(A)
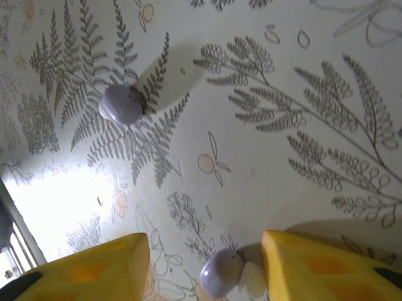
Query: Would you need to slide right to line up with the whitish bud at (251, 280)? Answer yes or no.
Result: yes
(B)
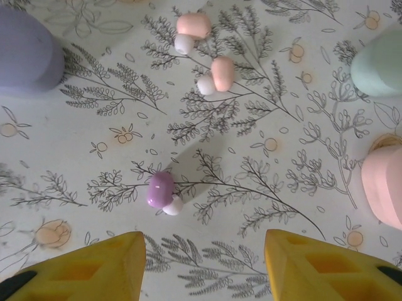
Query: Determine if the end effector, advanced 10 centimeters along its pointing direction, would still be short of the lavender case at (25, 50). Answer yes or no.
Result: no
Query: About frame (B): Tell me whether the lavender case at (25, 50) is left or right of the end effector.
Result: left
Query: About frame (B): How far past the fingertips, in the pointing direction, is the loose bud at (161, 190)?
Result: 4.9 centimeters
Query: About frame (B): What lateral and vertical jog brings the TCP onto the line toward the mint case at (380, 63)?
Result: 11.3 centimeters right and 5.7 centimeters up
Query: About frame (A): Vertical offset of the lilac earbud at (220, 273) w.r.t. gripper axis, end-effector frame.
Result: 1.2 centimeters down
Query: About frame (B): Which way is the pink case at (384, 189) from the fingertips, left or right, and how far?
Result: 11.6 centimeters right
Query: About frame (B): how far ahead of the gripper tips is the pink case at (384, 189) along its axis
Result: 6.1 centimeters
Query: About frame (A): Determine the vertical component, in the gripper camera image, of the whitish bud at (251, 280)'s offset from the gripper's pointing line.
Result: 1.4 centimeters down
